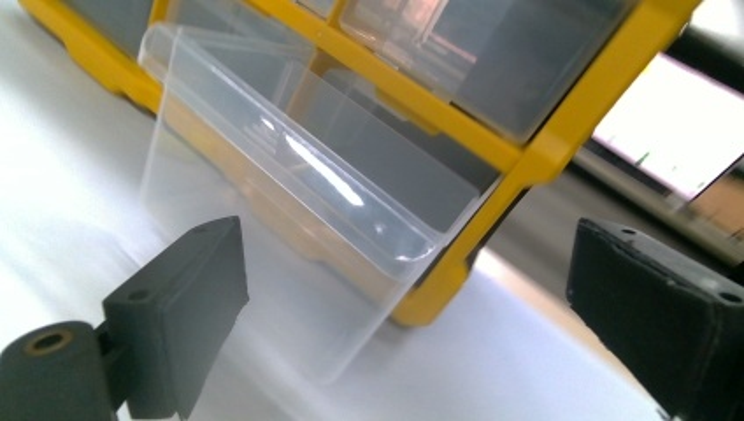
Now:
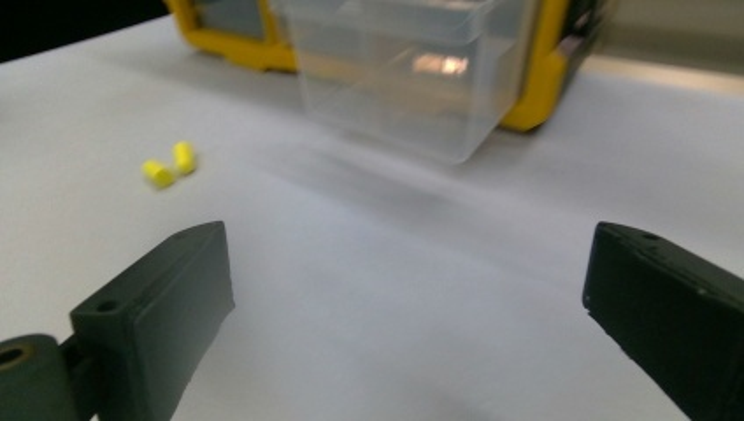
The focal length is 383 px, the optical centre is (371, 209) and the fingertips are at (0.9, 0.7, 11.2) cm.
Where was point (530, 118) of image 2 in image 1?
[414, 317]
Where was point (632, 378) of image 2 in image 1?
out of view
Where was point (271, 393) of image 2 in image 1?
out of view
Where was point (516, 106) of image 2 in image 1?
[408, 298]
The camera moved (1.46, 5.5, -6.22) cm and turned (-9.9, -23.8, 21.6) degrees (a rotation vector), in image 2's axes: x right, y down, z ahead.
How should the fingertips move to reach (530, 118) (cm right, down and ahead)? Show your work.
Match in image 1: (414, 317)
Lens distortion: small
Without the rotation = (414, 317) rotated by (9.9, 23.8, -21.6) degrees = (618, 202)
Parallax in x = 618 - 530 = 88 px
Pixels from centre = 618 - 371 = 247 px
Depth = (focal length * move right - pixels from centre * move ahead) / parallax = (383 * 1.46 - 247 * (-6.22)) / 88 = (559.18 - (-1536.34)) / 88 = 2095.52 / 88 = 23.8 cm
Right of the camera = (x - centre x) * depth / focal length = (530 - 371) * 23.8 / 383 = 9.9 cm
Down from the camera = (y - centre y) * depth / focal length = (118 - 209) * 23.8 / 383 = -5.7 cm
From the fingertips = (right, down, depth) - fingertips = (9.9, -5.7, 23.8) - (0.9, 0.7, 11.2) = (9.0, -6.4, 12.6) cm
Would closing now pinch that exact spot? no
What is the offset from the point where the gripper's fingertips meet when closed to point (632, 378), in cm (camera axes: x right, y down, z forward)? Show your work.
Match in image 1: out of view, so can't triangulate
Depth ~ 13.7 cm
Right of the camera ~ 9.5 cm
Down from the camera ~ 6.1 cm
From the fingertips = (right, down, depth) - fingertips = (9.5, 6.1, 13.7) - (0.9, 0.7, 11.2) = (8.6, 5.4, 2.5) cm
Would closing now pinch that exact spot? no
